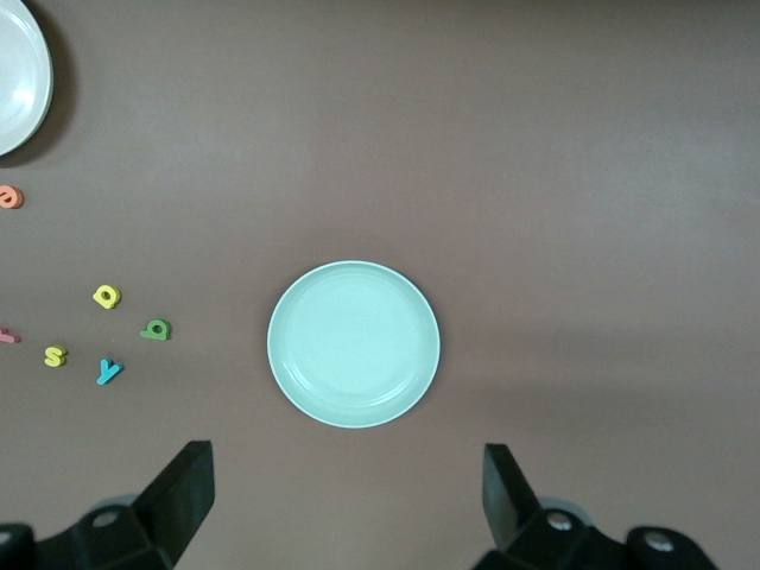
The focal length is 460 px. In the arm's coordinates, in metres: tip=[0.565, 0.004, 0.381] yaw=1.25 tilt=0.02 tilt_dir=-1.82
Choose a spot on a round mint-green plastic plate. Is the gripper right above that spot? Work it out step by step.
Round mint-green plastic plate: pixel (354, 339)
Where the gripper would land: (377, 299)
Error right in the picture ≈ -0.029 m
Error up in the picture ≈ -0.047 m
Picture right, in the arm's axes = (cos(yaw), sin(yaw)) = (cos(1.25), sin(1.25)) = (0.315, 0.949)
Picture up, in the arm's axes = (-sin(yaw), cos(yaw)) = (-0.949, 0.315)
Move = error right · picture right + error up · picture up = -0.029 · (0.315, 0.949) + (-0.047) · (-0.949, 0.315) = (0.035, -0.042) m
Goal = tip + move = (0.565, 0.004) + (0.035, -0.042) = (0.600, -0.038) m
Distance to move = √(0.035² + (-0.042)²) = 0.055 m
Lined up (within 0.02 m)? 0.055 ≥ 0.02, so no
